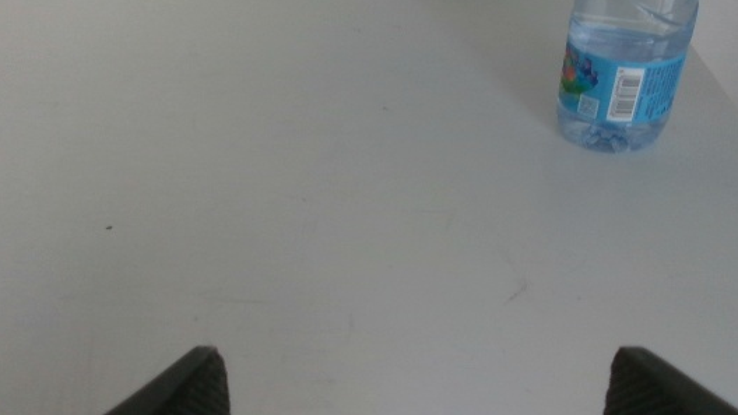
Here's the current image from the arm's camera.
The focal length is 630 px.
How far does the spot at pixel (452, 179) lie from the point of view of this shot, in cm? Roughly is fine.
It's 37 centimeters away.

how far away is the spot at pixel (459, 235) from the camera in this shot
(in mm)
Close to 328 millimeters.

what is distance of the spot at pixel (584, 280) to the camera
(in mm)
That's 301 millimeters.

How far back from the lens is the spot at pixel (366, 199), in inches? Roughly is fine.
Maybe 14 inches.

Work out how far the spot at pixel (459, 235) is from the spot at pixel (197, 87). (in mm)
It's about 232 millimeters.

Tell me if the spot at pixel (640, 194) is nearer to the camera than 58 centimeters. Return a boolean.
True

